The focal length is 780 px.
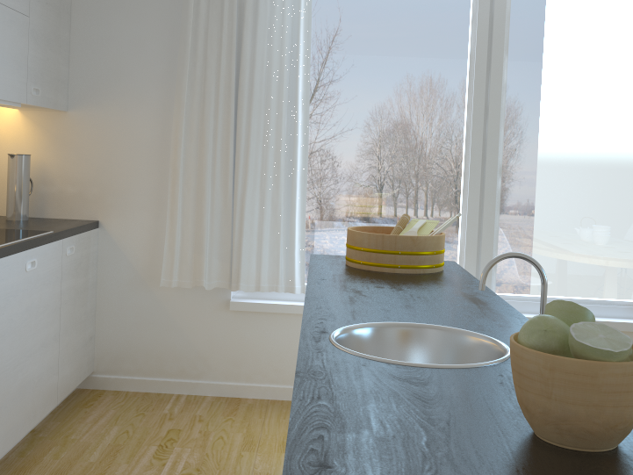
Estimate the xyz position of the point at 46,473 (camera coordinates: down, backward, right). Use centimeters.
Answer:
(97, -325, -112)

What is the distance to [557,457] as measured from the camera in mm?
1130

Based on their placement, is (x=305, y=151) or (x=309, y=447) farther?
(x=305, y=151)

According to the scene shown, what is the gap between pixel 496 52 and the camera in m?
4.25

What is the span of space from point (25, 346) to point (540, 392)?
2.70 metres

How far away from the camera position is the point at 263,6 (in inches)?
162

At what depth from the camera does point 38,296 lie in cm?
343

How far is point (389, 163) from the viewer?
4352mm

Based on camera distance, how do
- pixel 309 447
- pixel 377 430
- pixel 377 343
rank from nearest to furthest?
pixel 309 447
pixel 377 430
pixel 377 343

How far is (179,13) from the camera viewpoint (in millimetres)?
4183

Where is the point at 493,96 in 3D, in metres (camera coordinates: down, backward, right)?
(-0.78, -4.28, 0.98)

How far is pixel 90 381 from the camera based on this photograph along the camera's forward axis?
4.39 m

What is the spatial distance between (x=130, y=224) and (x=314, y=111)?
3.96 feet

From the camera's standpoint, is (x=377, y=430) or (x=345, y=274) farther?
(x=345, y=274)

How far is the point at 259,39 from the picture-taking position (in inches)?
162

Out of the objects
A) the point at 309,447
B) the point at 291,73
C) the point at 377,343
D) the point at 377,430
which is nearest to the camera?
the point at 309,447

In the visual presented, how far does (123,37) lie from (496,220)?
2308mm

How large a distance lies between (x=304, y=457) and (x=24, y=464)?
2656 millimetres

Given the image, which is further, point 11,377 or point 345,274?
point 11,377

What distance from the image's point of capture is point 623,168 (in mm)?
4345

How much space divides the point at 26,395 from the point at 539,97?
3033 millimetres

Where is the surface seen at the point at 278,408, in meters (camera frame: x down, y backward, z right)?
(0.92, -4.25, -0.20)

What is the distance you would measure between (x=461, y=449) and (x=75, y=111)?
3.61m
